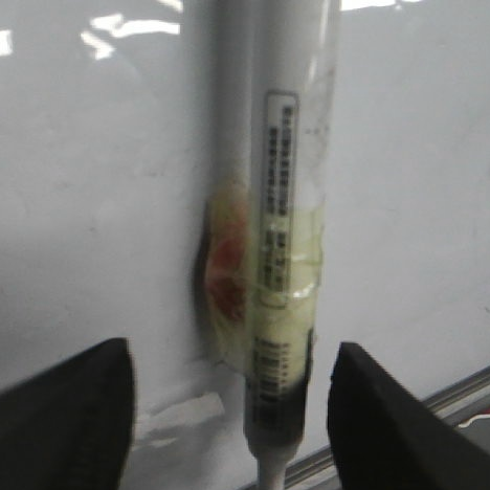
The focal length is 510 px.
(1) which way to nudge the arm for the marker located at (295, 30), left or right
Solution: right
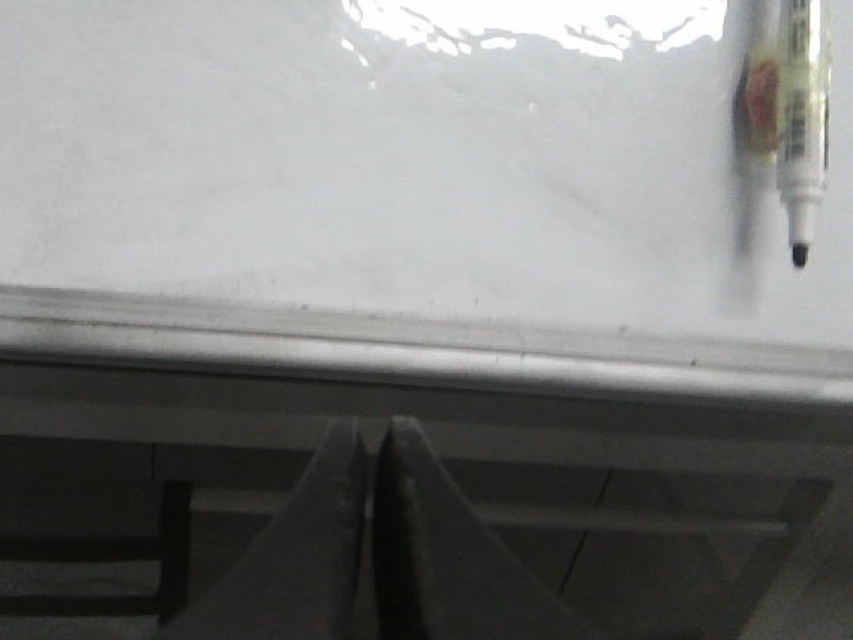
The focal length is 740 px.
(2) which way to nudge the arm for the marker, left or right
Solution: right
